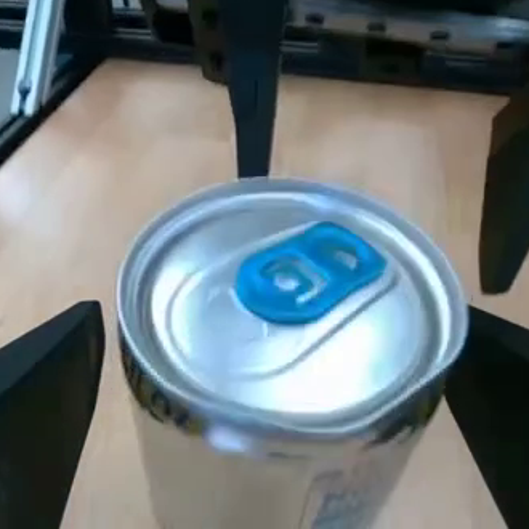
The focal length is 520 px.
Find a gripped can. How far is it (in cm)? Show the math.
Pixel: (295, 306)
Edges: (122, 353), (457, 353)
Span in pixels = 457 - 122 = 335 px
True span ~ 4.7 cm
Distance = focal length * true span / span in pixels = 520 * 4.7 / 335 = 7.3 cm
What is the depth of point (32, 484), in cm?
7.4
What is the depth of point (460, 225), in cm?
28.6
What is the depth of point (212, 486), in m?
0.07
